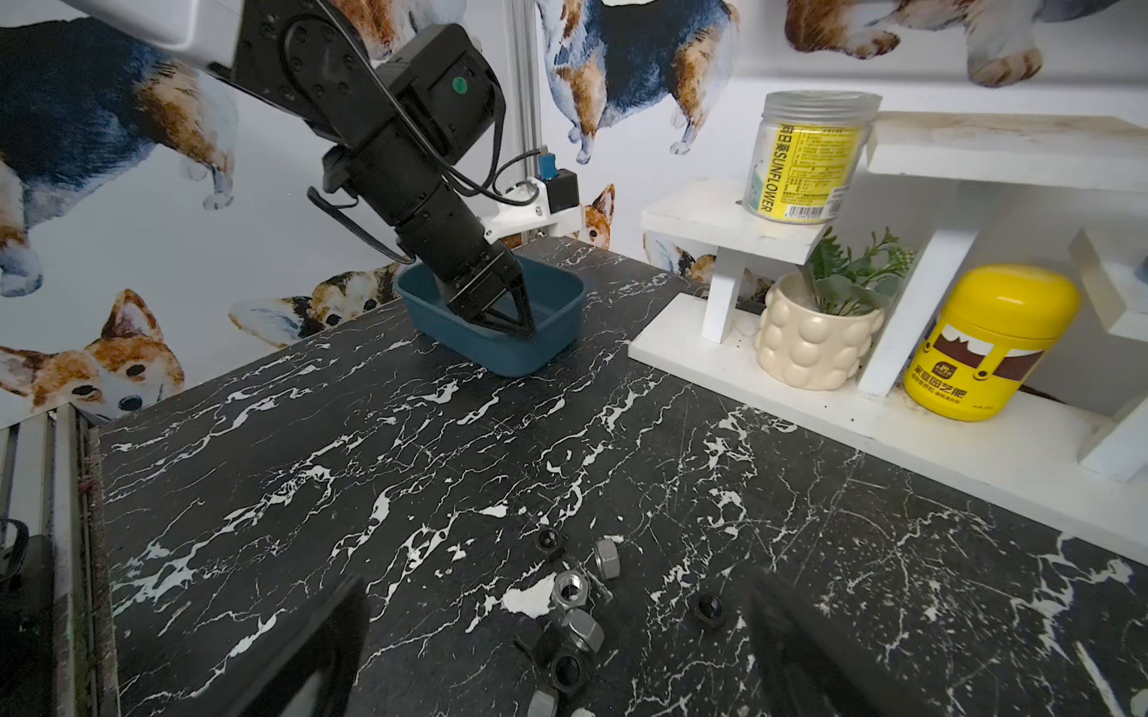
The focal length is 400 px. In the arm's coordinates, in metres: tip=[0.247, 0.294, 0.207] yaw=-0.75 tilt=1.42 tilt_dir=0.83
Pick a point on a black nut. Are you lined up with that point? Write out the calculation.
Black nut: pixel (536, 636)
Going straight down, the gripper lands: below the picture
Offset right in the picture ≈ -0.021 m
Offset up in the picture ≈ 0.062 m
Picture right, in the arm's axes = (cos(yaw), sin(yaw)) = (cos(-0.75), sin(-0.75)) = (0.732, -0.682)
Picture up, in the arm's axes = (-sin(yaw), cos(yaw)) = (0.682, 0.732)
Move = offset right × picture right + offset up × picture up = -0.021 × (0.732, -0.682) + 0.062 × (0.682, 0.732) = (0.027, 0.060) m
Goal = tip + move = (0.247, 0.294) + (0.027, 0.060) = (0.274, 0.354) m
Length of the move = √(0.027² + 0.060²) = 0.066 m
Lined up (within 0.02 m)? 0.066 ≥ 0.02, so no
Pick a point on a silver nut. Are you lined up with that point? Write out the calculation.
Silver nut: pixel (580, 625)
Going straight down, the gripper lands: below the picture
Offset right in the picture ≈ 0.006 m
Offset up in the picture ≈ 0.067 m
Picture right, in the arm's axes = (cos(yaw), sin(yaw)) = (cos(-0.75), sin(-0.75)) = (0.732, -0.682)
Picture up, in the arm's axes = (-sin(yaw), cos(yaw)) = (0.682, 0.732)
Move = offset right × picture right + offset up × picture up = 0.006 × (0.732, -0.682) + 0.067 × (0.682, 0.732) = (0.050, 0.045) m
Goal = tip + move = (0.247, 0.294) + (0.050, 0.045) = (0.297, 0.339) m
Length of the move = √(0.050² + 0.045²) = 0.067 m
Lined up (within 0.02 m)? 0.067 ≥ 0.02, so no
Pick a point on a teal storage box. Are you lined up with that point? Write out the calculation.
Teal storage box: pixel (512, 357)
Going straight down, the gripper lands: below the picture
Offset right in the picture ≈ -0.061 m
Offset up in the picture ≈ 0.323 m
Picture right, in the arm's axes = (cos(yaw), sin(yaw)) = (cos(-0.75), sin(-0.75)) = (0.732, -0.682)
Picture up, in the arm's axes = (-sin(yaw), cos(yaw)) = (0.682, 0.732)
Move = offset right × picture right + offset up × picture up = -0.061 × (0.732, -0.682) + 0.323 × (0.682, 0.732) = (0.176, 0.278) m
Goal = tip + move = (0.247, 0.294) + (0.176, 0.278) = (0.423, 0.572) m
Length of the move = √(0.176² + 0.278²) = 0.329 m
Lined up (within 0.02 m)? 0.329 ≥ 0.02, so no
